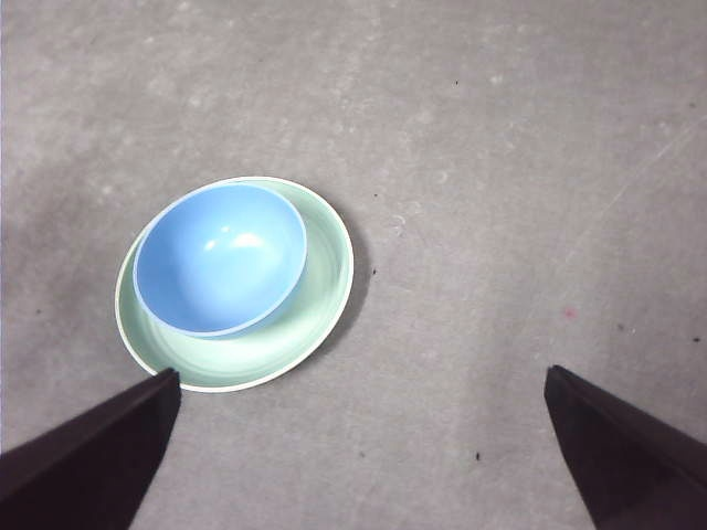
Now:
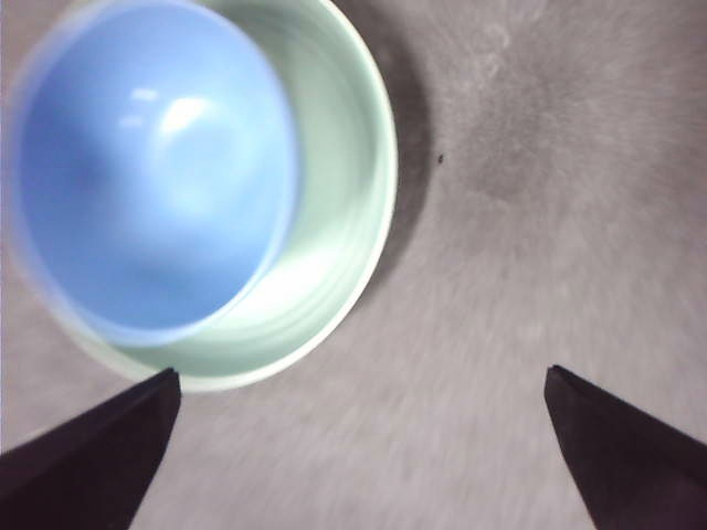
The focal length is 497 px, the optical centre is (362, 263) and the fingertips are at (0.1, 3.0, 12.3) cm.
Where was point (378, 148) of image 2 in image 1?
[342, 261]
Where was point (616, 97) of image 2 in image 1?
[457, 243]
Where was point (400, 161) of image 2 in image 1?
[354, 269]
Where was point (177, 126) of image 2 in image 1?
[233, 251]
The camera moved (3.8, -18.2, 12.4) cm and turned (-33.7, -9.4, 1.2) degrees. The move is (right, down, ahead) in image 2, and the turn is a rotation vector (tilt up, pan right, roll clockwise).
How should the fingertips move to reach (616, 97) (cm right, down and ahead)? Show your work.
Same point in image 1: (457, 243)
Lens distortion: small
Corrected for the turn = (457, 243) rotated by (33.7, 9.4, -1.2) degrees = (579, -114)
Disparity in y = -114 − 97 = -211 px
Pixels from centre = -114 − 263 = -377 px
Depth = (focal length × move down − pixels from centre × move ahead) / disparity = (497 × (-18.2) − (-377) × 12.4) / (-211) = (-9045.4 − (-4674.8)) / (-211) = -4370.6 / (-211) = 20.7 cm
Right of the camera = (x − centre x) × depth / focal length = (616 − 362) × 20.7 / 497 = 10.6 cm
Down from the camera = (y − centre y) × depth / focal length = (97 − 263) × 20.7 / 497 = -6.9 cm
From the fingertips = (right, down, depth) − fingertips = (10.6, -6.9, 20.7) − (0.1, 3.0, 12.3) = (10.5, -9.9, 8.4) cm
Would the fingertips close on that exact spot? no
